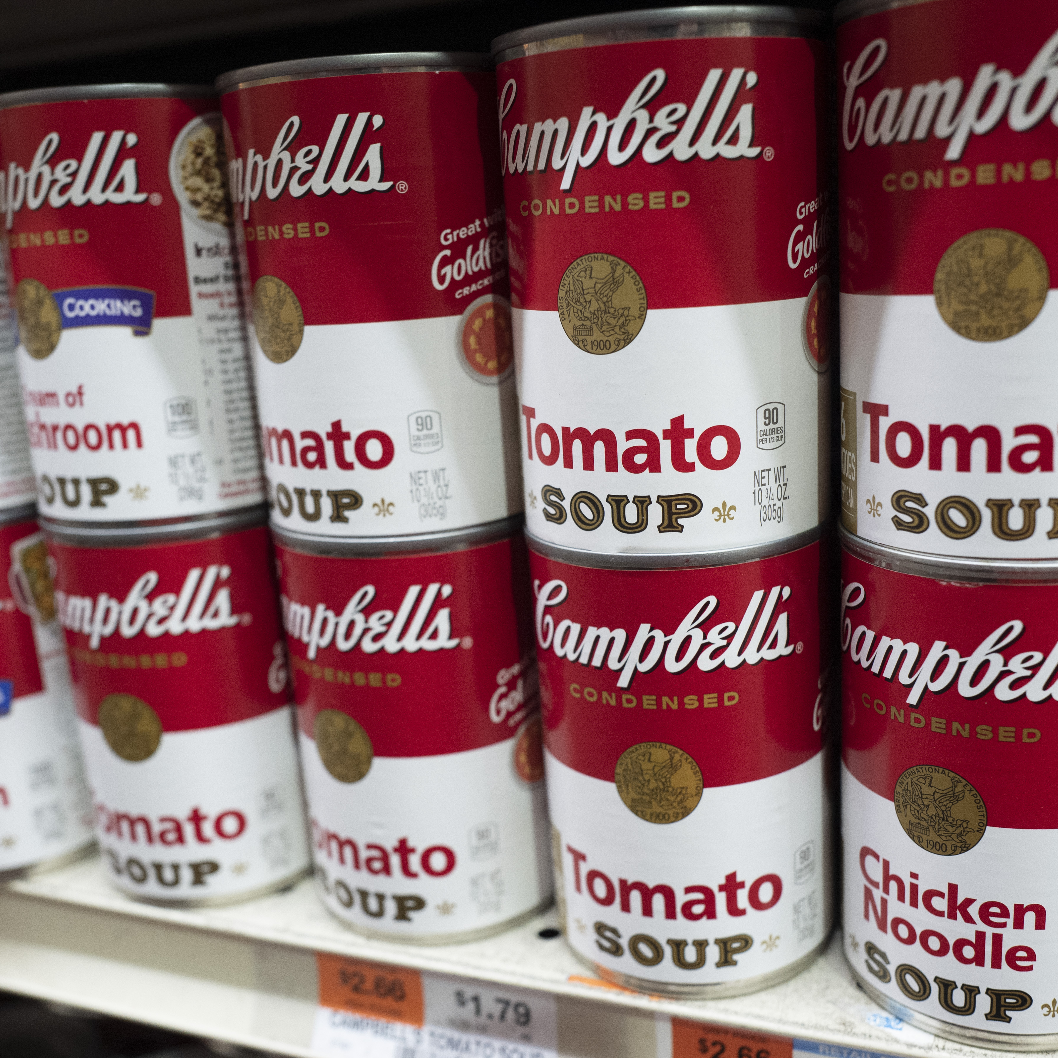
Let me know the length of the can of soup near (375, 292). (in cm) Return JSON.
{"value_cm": 10.8}
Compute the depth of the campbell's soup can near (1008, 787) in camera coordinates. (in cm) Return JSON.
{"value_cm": 26.6}
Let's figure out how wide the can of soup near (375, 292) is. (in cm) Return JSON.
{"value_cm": 5.8}
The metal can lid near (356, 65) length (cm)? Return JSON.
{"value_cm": 5.9}
